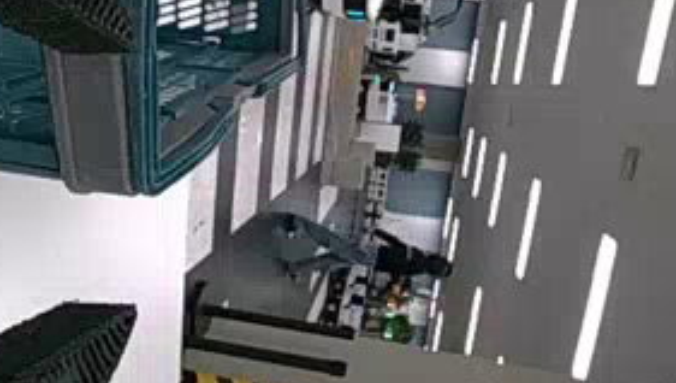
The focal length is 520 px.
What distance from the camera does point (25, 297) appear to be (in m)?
0.391

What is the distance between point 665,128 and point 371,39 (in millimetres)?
6038

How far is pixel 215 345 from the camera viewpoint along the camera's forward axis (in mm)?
2517

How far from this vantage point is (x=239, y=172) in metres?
3.340

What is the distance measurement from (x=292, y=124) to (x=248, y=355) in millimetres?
2521

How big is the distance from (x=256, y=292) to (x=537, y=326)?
10.116ft

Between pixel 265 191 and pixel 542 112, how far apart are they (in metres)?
4.213

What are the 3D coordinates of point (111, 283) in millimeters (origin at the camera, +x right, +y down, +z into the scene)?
(-228, 92, 518)

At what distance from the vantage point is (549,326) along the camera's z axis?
5201mm

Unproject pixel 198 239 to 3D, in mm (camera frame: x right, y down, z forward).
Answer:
(-748, 257, 2777)

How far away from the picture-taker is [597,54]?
495.8cm

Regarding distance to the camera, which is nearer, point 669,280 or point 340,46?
point 669,280

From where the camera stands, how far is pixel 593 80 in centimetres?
499.7

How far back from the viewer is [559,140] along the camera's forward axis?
581.7 cm

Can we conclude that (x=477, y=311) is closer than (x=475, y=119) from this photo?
Yes

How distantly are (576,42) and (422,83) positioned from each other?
17.823ft

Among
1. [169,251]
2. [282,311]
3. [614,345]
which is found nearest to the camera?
[169,251]

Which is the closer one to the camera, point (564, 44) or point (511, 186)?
point (564, 44)

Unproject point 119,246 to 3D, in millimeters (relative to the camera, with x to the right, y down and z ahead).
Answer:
(-222, 56, 521)

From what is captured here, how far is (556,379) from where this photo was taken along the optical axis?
3036 mm

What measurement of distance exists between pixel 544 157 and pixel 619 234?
249.6 cm

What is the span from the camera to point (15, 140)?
22.0cm

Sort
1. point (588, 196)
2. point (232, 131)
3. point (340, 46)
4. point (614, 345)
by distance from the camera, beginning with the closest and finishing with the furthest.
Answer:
point (232, 131) → point (614, 345) → point (588, 196) → point (340, 46)
